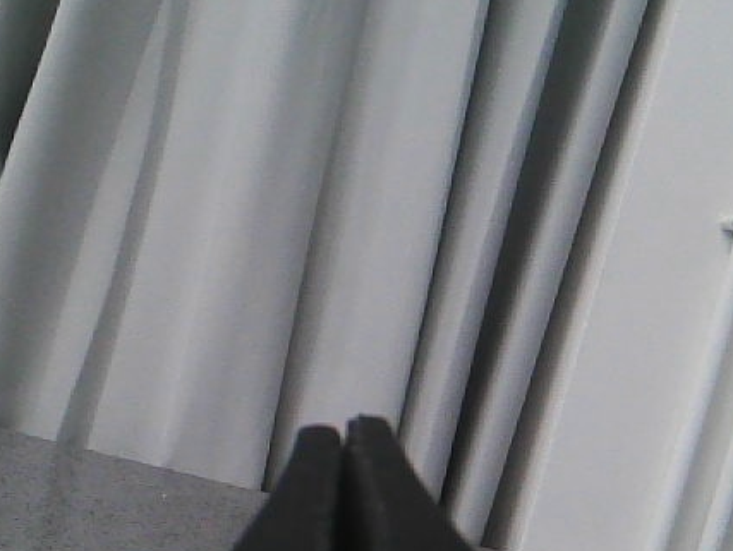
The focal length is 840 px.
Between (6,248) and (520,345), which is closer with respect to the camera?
(6,248)

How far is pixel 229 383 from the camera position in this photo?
2.450 feet

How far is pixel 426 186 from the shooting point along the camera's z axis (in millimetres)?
746

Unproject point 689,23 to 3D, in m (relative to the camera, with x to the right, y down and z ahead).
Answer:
(0.289, -0.226, 0.757)

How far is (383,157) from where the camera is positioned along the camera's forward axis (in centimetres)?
75.9

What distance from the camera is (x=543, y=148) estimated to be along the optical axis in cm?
77.7

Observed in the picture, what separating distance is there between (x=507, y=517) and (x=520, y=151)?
338mm

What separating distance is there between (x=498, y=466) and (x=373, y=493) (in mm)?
723

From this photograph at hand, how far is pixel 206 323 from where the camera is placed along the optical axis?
740 millimetres

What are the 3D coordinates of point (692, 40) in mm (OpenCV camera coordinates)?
(292, -211, 758)

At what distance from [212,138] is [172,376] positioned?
21.6 centimetres

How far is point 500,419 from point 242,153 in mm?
336

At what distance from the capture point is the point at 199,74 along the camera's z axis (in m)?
0.750

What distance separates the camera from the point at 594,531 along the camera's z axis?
786 millimetres

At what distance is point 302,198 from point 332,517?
2.189 ft

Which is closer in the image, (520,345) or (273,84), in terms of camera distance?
(273,84)

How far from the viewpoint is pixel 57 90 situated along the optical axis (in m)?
0.706

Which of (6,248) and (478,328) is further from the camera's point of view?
(478,328)

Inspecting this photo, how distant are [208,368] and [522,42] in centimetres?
40.4

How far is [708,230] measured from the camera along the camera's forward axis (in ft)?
2.529

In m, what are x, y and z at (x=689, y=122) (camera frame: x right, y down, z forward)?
(0.291, -0.138, 0.763)
